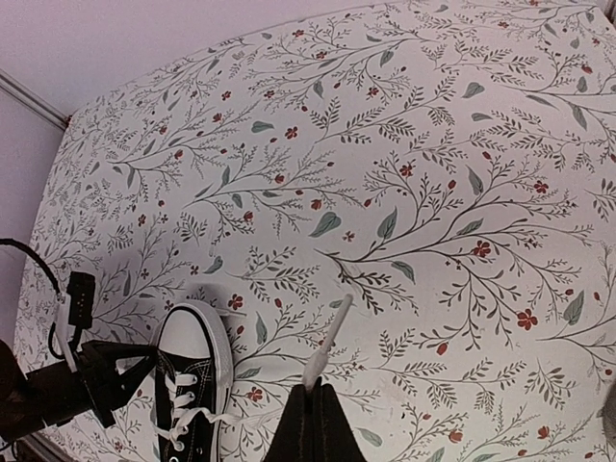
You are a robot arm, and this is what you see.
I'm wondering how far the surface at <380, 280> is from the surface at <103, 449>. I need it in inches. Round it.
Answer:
Roughly 17 inches.
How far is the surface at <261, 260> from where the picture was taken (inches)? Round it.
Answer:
Roughly 13 inches.
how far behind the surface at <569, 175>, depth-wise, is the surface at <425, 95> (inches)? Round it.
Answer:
Roughly 3 inches.
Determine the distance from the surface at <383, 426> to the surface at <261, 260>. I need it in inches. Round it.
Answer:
Roughly 8 inches.
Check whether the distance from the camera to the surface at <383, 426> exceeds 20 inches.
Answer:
Nope.
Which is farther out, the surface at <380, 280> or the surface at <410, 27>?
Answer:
The surface at <410, 27>.
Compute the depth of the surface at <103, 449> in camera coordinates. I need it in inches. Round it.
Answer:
Roughly 12 inches.
